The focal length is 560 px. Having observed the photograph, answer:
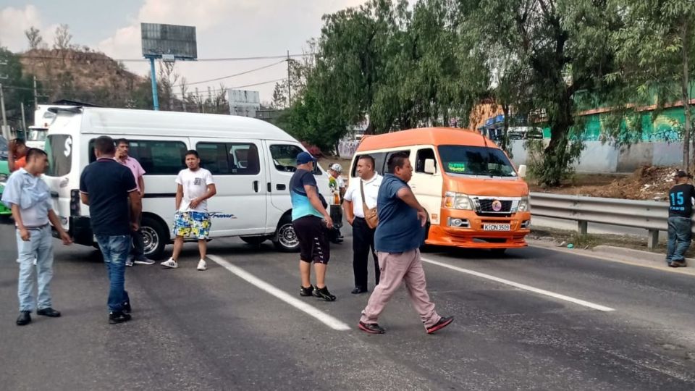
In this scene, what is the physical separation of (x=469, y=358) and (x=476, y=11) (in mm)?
16120

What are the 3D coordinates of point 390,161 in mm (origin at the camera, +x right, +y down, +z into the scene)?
(400, -320, 5188)

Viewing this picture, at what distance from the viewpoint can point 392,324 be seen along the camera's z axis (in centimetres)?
550

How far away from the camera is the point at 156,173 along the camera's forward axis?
8.77 metres

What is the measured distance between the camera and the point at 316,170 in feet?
33.6

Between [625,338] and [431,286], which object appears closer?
[625,338]

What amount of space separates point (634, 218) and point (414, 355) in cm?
749

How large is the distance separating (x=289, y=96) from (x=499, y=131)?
45.8 metres

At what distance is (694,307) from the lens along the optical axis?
20.7ft

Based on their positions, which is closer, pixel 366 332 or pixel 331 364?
pixel 331 364

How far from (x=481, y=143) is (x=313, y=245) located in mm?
5356

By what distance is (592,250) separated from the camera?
10.6 m

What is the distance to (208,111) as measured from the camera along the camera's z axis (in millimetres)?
77625

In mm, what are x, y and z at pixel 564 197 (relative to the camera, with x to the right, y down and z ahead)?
(4654, 39, 11977)

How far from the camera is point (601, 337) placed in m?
5.14

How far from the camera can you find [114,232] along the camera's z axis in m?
5.43

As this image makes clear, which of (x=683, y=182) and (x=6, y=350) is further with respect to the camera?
(x=683, y=182)

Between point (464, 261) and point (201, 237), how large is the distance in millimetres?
4293

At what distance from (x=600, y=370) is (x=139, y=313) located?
14.3 ft

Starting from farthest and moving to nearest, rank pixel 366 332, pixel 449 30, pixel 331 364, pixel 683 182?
pixel 449 30 > pixel 683 182 > pixel 366 332 > pixel 331 364

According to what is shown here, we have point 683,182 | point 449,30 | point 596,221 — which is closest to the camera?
point 683,182

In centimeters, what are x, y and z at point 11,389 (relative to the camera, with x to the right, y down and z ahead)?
(-233, 134, 387)

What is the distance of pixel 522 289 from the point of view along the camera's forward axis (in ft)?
23.5
